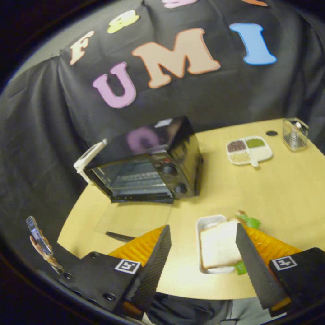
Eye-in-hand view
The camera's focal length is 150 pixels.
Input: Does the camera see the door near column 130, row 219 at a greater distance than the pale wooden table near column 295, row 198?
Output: Yes.
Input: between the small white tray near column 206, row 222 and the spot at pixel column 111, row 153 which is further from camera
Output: spot at pixel column 111, row 153
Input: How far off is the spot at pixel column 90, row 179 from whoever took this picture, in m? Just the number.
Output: 0.50
